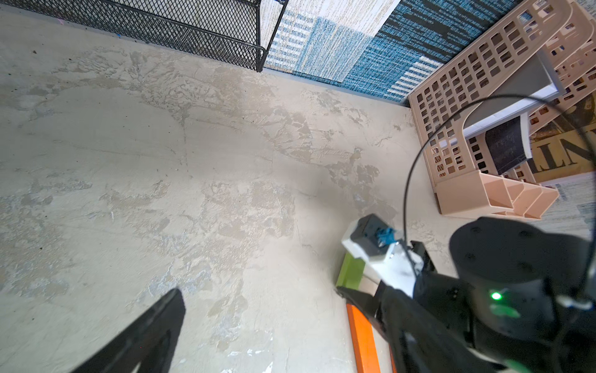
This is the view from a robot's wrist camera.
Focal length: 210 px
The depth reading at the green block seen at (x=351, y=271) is 31.3 cm.
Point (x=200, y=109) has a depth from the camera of 33.3 cm.
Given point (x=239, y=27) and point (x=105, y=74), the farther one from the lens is point (x=239, y=27).
